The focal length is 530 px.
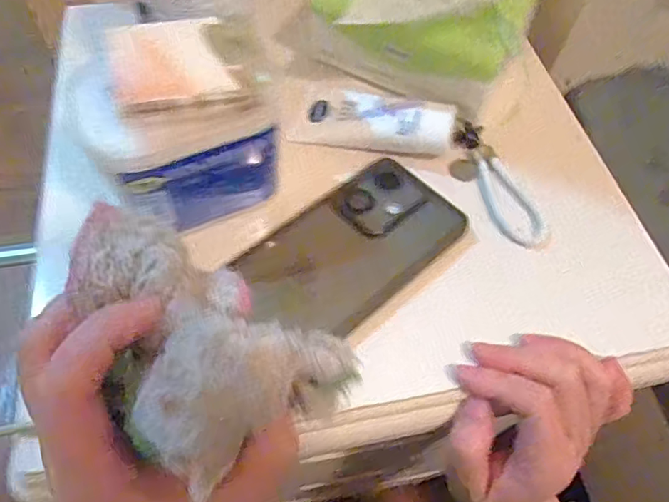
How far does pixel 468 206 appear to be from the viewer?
0.344 meters

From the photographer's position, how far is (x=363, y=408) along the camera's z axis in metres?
0.287

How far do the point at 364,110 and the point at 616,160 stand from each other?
0.335 m

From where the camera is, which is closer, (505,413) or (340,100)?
(505,413)

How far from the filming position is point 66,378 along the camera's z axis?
165 mm

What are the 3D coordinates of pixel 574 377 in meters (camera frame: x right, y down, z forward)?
(0.126, 0.066, 0.273)

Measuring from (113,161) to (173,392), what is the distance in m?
0.149

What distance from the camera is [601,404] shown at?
28.5 centimetres

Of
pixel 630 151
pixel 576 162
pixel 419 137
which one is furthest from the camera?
pixel 630 151

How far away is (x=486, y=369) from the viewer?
0.283 m

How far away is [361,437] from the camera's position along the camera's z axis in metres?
0.284

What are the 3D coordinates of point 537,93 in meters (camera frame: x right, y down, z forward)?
(0.161, -0.125, 0.415)

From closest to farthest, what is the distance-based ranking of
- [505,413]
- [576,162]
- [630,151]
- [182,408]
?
[182,408], [505,413], [576,162], [630,151]

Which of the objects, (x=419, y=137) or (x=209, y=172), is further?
(x=419, y=137)

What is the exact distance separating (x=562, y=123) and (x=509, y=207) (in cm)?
10.3

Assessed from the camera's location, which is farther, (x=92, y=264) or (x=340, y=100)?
(x=340, y=100)

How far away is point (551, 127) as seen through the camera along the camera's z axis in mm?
408

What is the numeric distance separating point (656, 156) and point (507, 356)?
36.1 centimetres

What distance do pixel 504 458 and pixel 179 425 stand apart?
192 mm

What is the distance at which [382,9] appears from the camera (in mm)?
363

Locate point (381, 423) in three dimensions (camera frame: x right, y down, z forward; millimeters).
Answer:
(26, 94, 287)

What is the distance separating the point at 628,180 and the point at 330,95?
1.150 ft

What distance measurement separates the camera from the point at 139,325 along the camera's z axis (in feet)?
0.585
